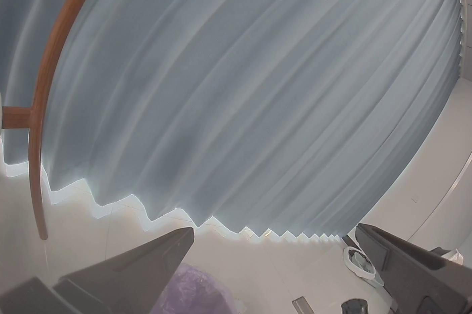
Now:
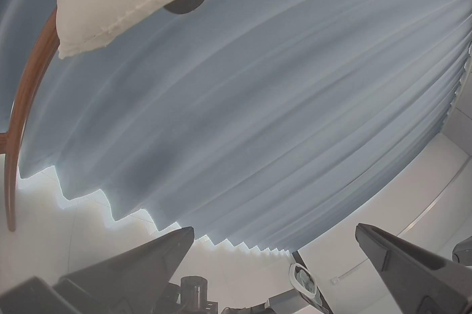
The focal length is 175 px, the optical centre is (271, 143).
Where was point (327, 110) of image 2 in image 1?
[332, 61]
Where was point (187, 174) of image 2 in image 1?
[213, 161]
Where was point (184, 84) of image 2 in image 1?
[188, 62]
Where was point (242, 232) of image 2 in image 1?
[283, 219]
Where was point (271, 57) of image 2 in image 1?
[260, 20]
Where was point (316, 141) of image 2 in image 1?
[332, 98]
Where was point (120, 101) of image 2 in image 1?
[133, 92]
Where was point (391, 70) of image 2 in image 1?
[383, 10]
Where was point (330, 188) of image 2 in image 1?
[363, 152]
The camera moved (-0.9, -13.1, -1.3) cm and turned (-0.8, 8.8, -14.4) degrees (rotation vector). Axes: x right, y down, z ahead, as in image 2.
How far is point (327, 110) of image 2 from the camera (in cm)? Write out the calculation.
Same point in image 1: (332, 61)
Lens distortion: too large to triangulate
Depth by eye ~ 62.4 cm
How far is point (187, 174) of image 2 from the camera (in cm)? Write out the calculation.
Same point in image 1: (213, 161)
Lens distortion: too large to triangulate
Depth by eye ~ 63.7 cm
